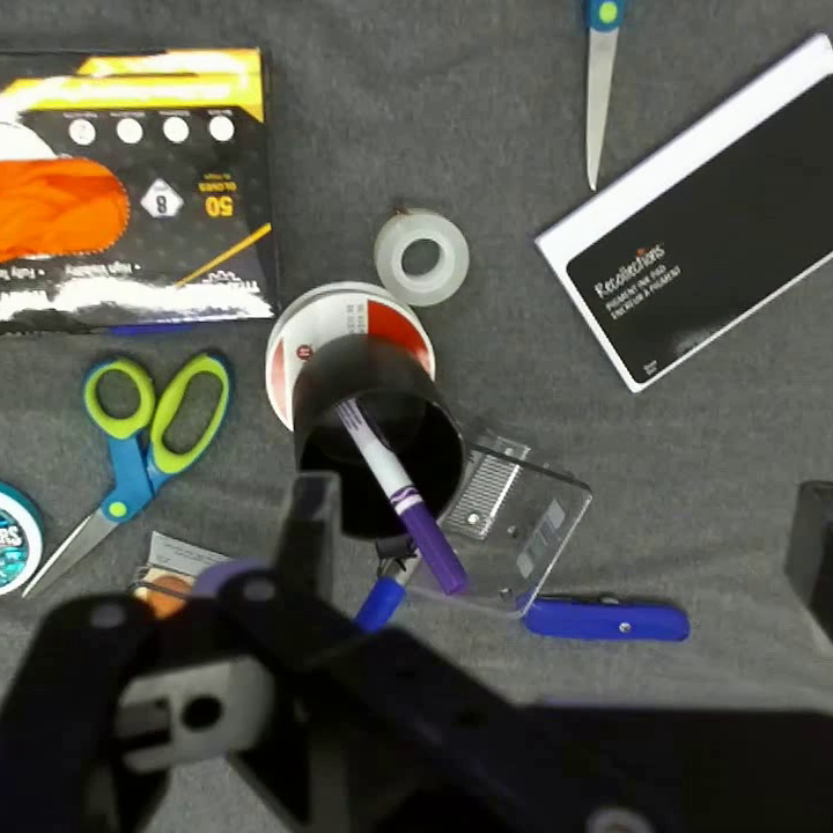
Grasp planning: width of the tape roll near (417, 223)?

around 5.7 centimetres

